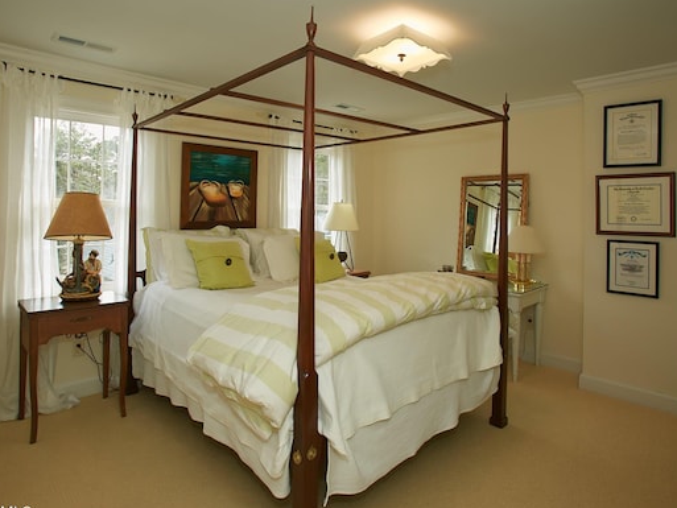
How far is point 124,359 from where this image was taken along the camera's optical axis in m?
2.95

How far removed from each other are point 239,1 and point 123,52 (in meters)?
1.09

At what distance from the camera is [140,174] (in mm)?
3348

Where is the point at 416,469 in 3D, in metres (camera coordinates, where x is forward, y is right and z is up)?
(2.38, 0.41, -1.12)

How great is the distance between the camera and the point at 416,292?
7.62 feet

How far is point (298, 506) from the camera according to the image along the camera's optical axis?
1730 mm

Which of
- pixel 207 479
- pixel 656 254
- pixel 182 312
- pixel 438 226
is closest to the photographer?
pixel 207 479

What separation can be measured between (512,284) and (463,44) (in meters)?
2.05

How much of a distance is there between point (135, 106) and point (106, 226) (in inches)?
39.7

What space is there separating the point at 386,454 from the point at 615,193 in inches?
104

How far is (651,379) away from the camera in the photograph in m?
3.27

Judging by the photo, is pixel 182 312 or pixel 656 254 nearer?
pixel 182 312

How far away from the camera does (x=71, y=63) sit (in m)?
3.02

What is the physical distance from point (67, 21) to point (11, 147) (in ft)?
2.95

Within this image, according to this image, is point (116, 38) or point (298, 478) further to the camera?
point (116, 38)

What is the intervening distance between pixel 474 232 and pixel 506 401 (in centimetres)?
191

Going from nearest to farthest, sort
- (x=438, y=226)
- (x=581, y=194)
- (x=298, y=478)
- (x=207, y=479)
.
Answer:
(x=298, y=478) → (x=207, y=479) → (x=581, y=194) → (x=438, y=226)

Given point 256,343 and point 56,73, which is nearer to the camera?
point 256,343

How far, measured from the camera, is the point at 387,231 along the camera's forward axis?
17.3 feet

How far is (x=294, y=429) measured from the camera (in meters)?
1.74

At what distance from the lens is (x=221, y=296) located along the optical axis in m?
2.75

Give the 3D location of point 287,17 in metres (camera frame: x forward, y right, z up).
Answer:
(2.40, -0.27, 1.24)

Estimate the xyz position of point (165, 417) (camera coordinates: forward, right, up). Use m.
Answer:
(2.91, -1.11, -1.05)
